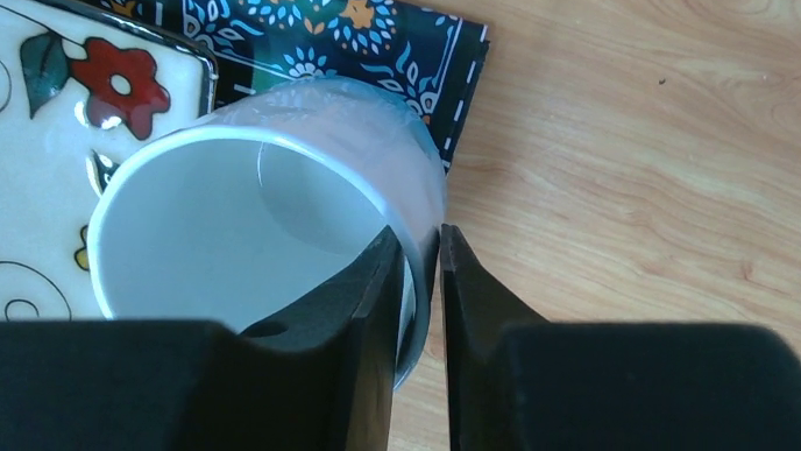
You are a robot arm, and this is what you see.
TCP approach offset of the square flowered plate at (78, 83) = 6.6 centimeters
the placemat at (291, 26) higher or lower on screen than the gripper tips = higher
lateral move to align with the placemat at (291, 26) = left 4.9 centimeters
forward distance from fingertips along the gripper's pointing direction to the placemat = 7.4 centimeters
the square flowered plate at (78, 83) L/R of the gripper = left
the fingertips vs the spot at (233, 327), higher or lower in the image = higher
